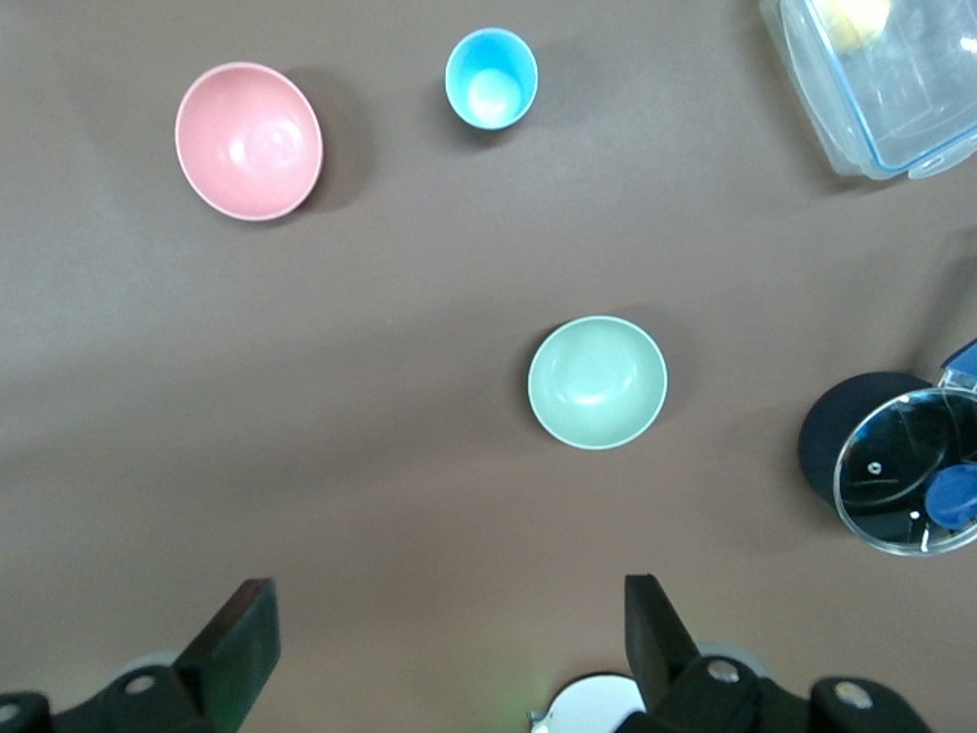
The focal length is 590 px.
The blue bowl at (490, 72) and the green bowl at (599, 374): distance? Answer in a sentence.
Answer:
The distance separating the blue bowl at (490, 72) and the green bowl at (599, 374) is roughly 31.6 cm.
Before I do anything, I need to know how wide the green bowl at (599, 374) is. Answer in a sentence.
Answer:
The width of the green bowl at (599, 374) is 13.7 cm.
